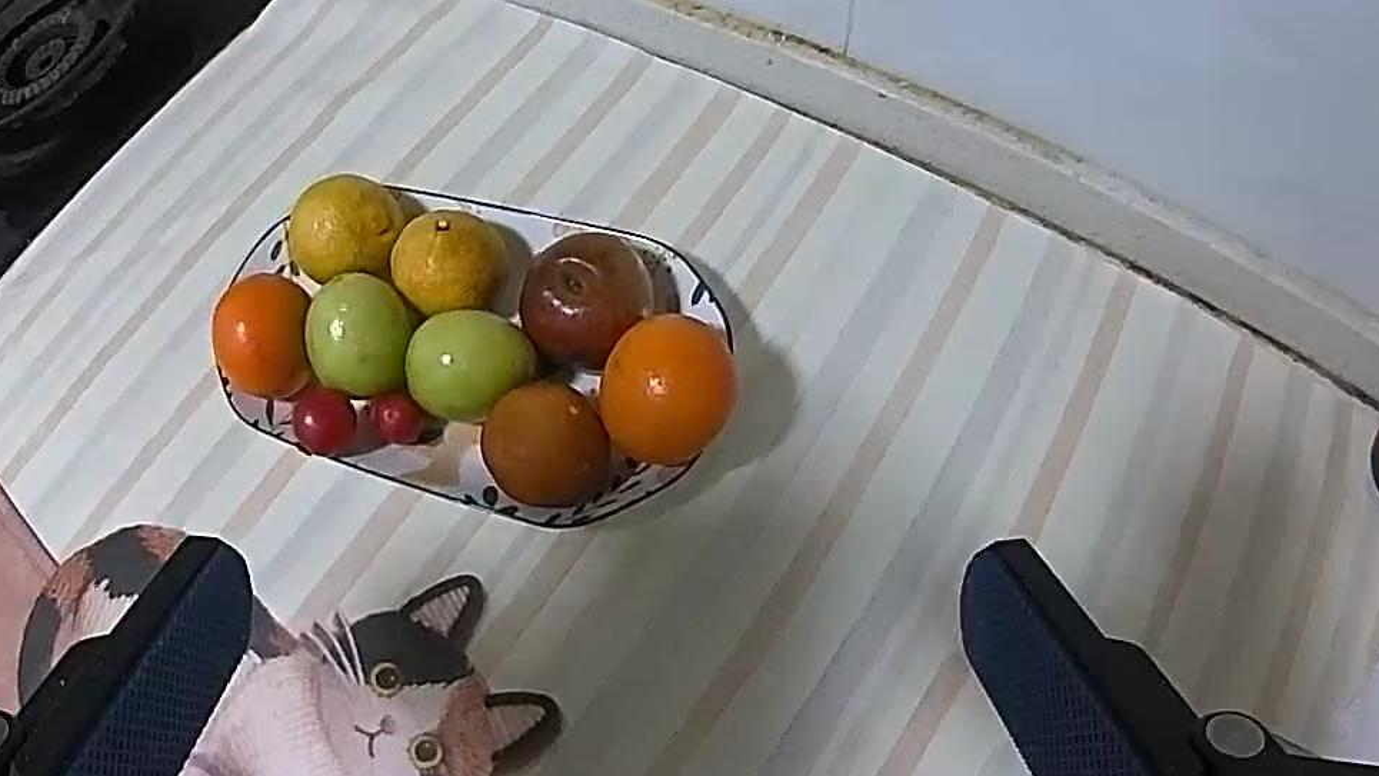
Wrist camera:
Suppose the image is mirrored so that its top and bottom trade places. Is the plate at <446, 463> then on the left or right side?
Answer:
left
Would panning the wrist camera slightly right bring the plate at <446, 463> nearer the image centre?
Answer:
no
